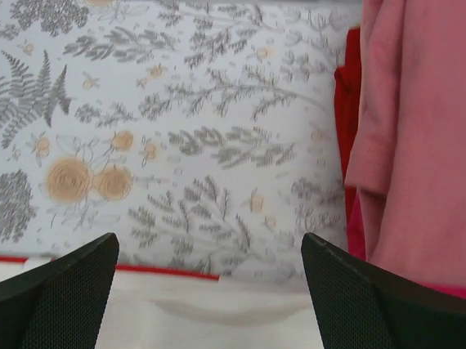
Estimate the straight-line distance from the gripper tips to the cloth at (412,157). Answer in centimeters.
The distance separating the cloth at (412,157) from the fingertips is 10.7 cm.

